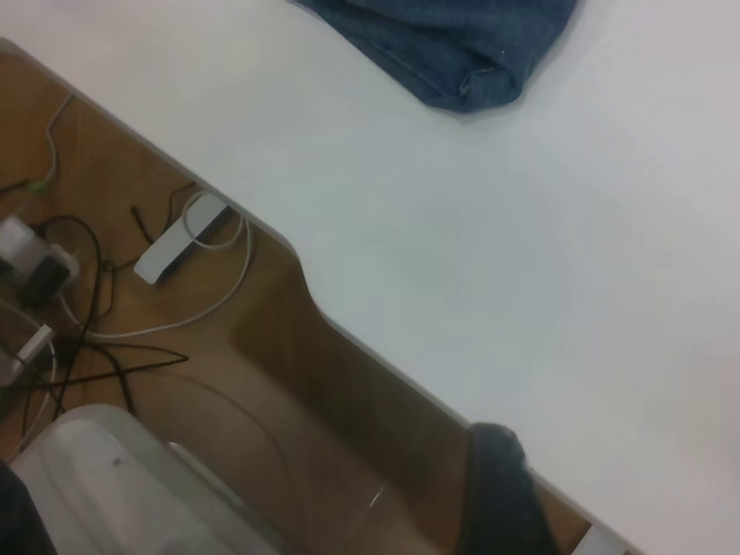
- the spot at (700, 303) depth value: 0.41 meters
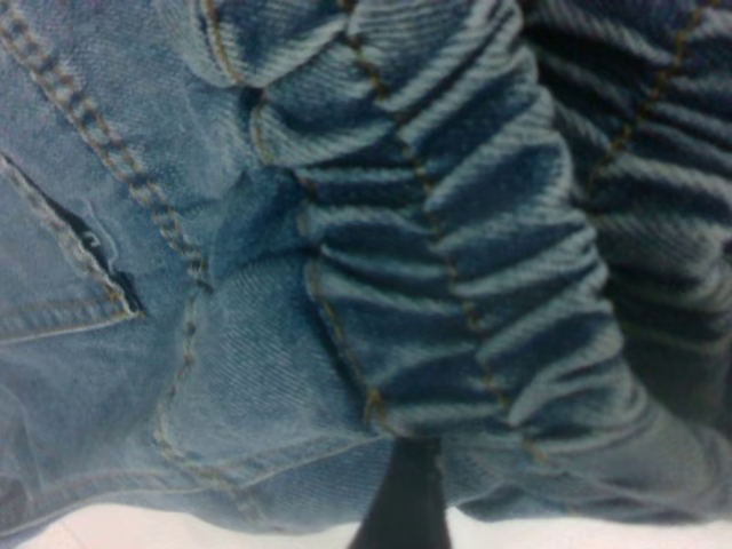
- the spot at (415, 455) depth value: 0.11 meters
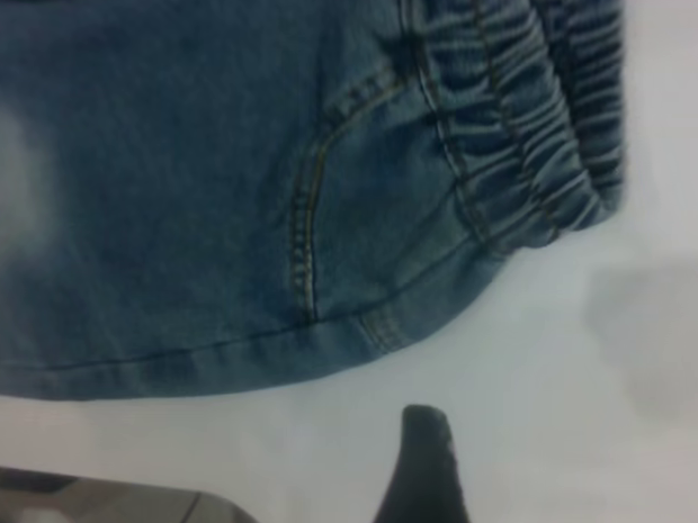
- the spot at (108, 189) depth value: 0.32 meters
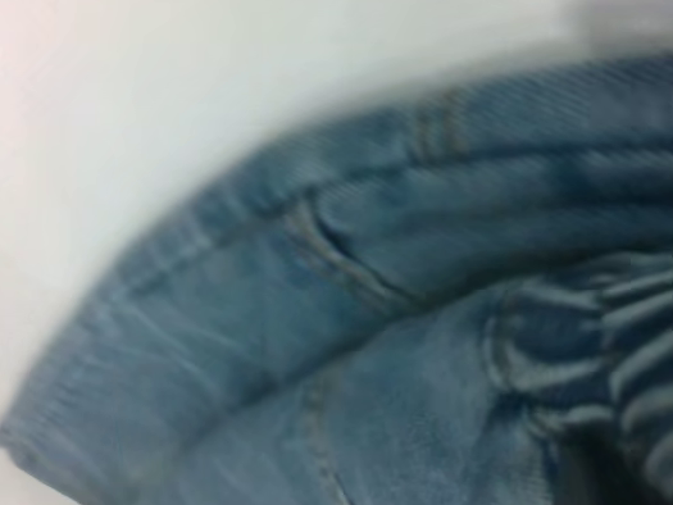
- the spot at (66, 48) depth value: 0.24 meters
